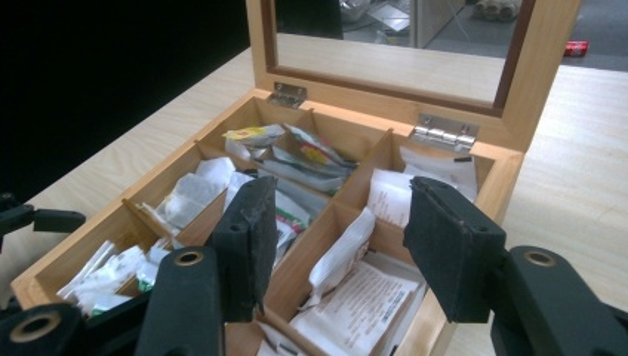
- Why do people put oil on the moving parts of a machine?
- Oil reduces friction, so the parts move smoothly and wear out more slowly.
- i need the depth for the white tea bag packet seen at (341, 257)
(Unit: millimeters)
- 155 mm from the camera.
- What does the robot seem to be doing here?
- Picking a packet from a box
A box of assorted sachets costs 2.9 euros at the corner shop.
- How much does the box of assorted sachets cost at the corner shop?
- 2.9 euros
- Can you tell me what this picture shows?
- A dark two-fingered gripper reaches over an open wooden box whose compartments hold small packets, on a light wood-look table.
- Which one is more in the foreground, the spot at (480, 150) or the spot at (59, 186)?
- It looks like the spot at (480, 150) is nearer.
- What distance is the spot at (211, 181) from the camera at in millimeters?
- It's 233 mm away.
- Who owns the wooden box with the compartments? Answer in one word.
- Unknown
